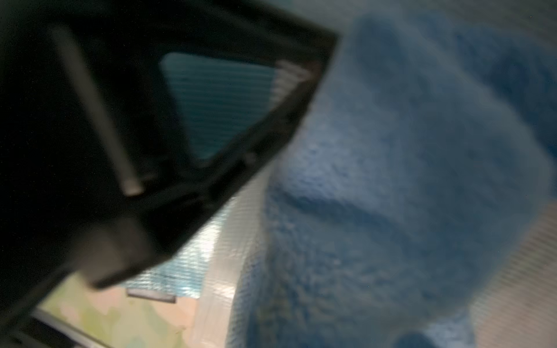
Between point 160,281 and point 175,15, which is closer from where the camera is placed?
point 175,15

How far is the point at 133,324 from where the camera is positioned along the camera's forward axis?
6.07 inches

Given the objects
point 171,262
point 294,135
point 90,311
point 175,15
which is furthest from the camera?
point 90,311

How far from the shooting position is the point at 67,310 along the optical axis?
0.162 meters

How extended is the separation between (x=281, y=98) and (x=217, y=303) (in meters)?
0.130

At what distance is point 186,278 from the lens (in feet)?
0.431

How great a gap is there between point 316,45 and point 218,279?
0.432ft

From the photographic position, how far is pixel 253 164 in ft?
0.223

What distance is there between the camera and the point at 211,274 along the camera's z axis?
12.7 cm

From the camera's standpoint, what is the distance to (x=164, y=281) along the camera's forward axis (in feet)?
0.444

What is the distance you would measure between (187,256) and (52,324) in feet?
0.533

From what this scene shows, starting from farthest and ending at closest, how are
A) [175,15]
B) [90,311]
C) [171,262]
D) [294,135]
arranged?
[90,311] > [171,262] > [294,135] > [175,15]

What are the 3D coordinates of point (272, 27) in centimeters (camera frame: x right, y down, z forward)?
(-0.2, -4.6, 6.4)

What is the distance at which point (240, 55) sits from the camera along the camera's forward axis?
0.215 feet

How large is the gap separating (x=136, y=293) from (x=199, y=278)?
5.7 cm

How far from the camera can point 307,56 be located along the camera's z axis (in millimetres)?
71

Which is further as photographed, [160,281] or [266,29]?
[160,281]

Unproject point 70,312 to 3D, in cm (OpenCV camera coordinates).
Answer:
(-17.3, 10.5, 16.2)

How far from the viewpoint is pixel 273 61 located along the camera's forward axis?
69 mm

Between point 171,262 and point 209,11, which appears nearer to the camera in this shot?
point 209,11

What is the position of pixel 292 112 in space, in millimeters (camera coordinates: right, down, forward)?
(5, -22, 72)

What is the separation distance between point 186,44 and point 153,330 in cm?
18.9

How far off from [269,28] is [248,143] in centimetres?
3.5
